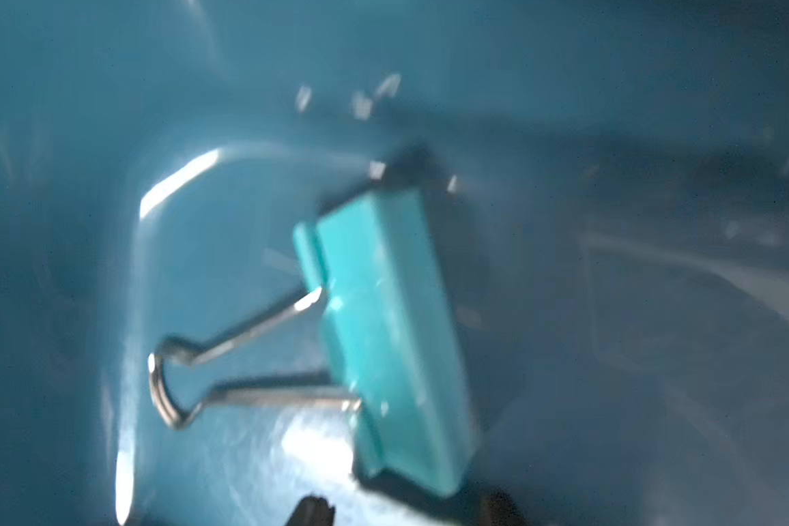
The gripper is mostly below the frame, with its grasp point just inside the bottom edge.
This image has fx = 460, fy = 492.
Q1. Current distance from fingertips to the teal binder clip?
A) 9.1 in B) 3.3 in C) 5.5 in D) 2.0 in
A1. D) 2.0 in

